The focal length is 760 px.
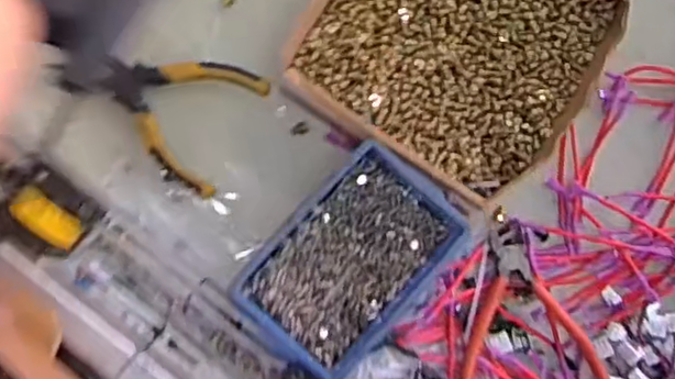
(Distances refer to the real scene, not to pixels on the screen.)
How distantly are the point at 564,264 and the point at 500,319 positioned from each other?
0.209ft

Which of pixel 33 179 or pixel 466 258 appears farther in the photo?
pixel 466 258

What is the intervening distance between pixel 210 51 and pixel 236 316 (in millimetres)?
197

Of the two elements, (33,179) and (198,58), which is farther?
(198,58)

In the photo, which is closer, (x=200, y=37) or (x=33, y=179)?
(x=33, y=179)

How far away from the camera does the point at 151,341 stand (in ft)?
1.69

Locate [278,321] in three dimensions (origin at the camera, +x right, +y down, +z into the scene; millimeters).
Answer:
(-41, 91, 529)

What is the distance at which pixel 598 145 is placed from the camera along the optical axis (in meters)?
0.58

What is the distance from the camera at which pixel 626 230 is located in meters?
0.57

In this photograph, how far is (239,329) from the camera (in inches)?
20.41

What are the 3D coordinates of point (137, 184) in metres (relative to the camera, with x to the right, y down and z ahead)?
(-0.145, -0.004, 0.556)

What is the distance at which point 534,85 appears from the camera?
0.56 meters

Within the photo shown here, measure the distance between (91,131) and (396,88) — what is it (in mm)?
221

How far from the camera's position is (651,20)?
597 mm

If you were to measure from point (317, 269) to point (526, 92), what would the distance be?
0.20m

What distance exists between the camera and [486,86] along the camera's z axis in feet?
1.84

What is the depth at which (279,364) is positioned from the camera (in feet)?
1.68

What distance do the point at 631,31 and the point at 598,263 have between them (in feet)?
0.63

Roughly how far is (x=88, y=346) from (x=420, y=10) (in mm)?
326

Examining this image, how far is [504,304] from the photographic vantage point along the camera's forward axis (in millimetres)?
560

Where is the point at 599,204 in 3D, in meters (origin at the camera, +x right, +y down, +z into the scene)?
(0.201, 0.012, 0.571)
